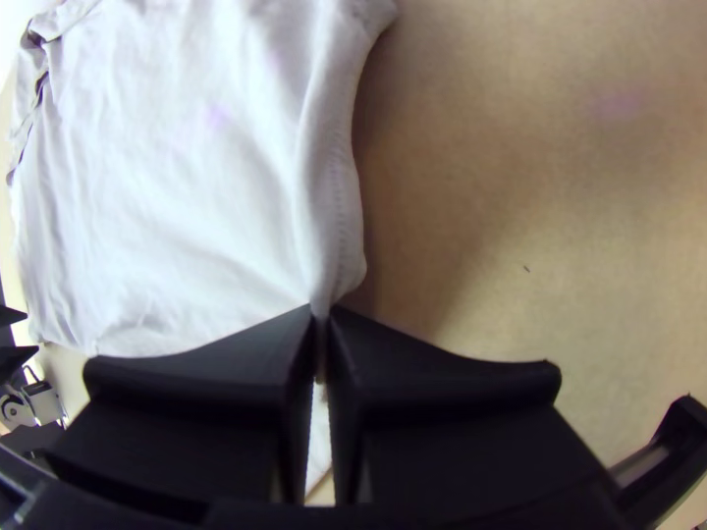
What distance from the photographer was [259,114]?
0.488ft

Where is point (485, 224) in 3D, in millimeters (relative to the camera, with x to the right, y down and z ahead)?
(56, -16, 134)

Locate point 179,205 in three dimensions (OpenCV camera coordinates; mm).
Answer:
(-107, -35, 186)

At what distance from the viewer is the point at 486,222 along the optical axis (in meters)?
0.134

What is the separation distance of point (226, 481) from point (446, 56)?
0.524 ft

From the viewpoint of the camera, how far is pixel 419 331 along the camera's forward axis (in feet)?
0.500

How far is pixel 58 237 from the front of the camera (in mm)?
265

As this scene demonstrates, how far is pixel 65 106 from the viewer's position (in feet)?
0.765

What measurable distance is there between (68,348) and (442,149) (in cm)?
45.3

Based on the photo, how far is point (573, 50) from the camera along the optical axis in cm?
10.4

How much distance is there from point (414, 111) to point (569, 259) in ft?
0.308

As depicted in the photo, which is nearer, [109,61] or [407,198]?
[407,198]

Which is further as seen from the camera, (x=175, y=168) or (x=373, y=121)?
(x=175, y=168)

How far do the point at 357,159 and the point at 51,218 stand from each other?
366 millimetres

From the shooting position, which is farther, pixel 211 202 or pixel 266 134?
pixel 211 202

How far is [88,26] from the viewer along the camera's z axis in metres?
0.206

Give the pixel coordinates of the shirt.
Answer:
[187,196]

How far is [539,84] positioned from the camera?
0.374 ft
